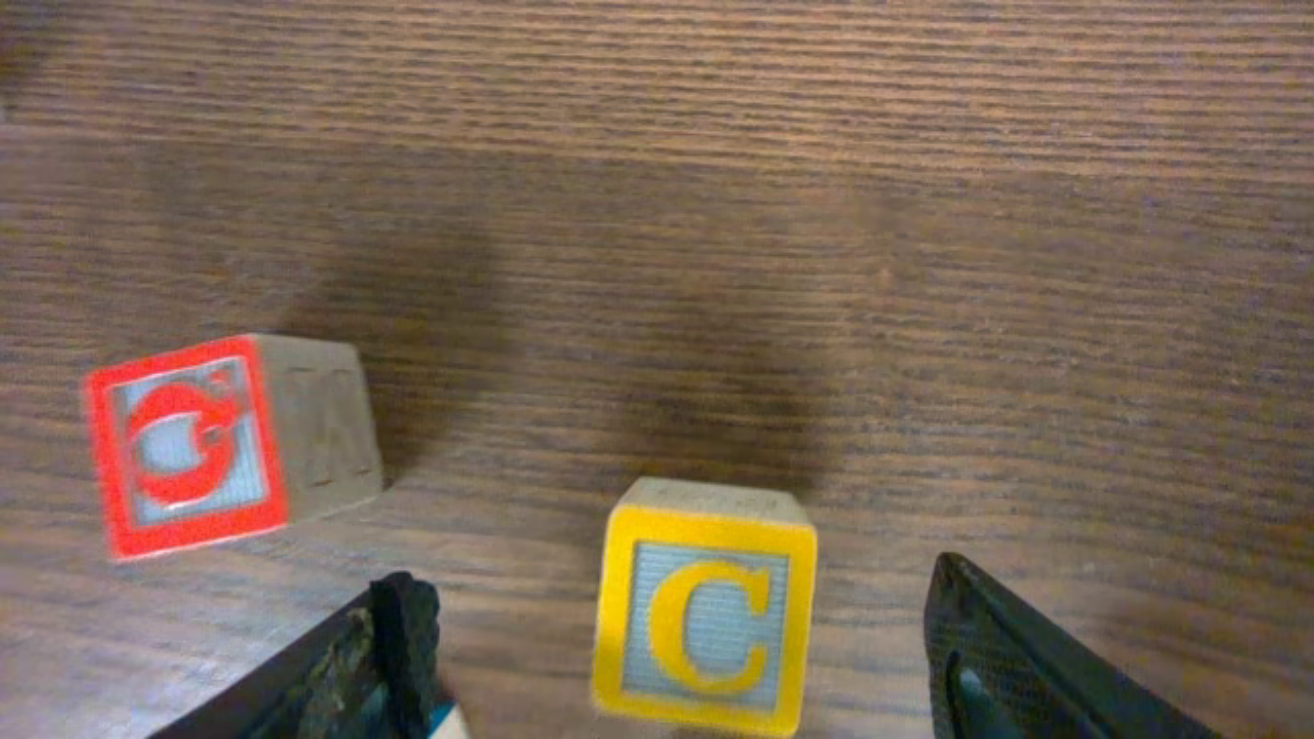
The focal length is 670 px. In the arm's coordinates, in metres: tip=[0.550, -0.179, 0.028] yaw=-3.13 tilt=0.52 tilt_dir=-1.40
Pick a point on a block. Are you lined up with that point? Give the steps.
Block: at (709, 555)
Going straight down, the gripper lands at: (649, 606)
Offset right in the picture ≈ 0.008 m
Offset up in the picture ≈ 0.008 m
Picture right, in the arm's axes = (cos(yaw), sin(yaw)) = (cos(-3.13), sin(-3.13)) = (-1.000, -0.012)
Picture up, in the arm's axes = (-sin(yaw), cos(yaw)) = (0.012, -1.000)
Move = offset right × picture right + offset up × picture up = 0.008 × (-1.000, -0.012) + 0.008 × (0.012, -1.000) = (-0.008, -0.008) m
Goal = tip + move = (0.550, -0.179) + (-0.008, -0.008) = (0.542, -0.187) m
Distance to move = √((-0.008)² + (-0.008)²) = 0.011 m
Lined up (within 0.02 m)? 0.011 < 0.02, so yes
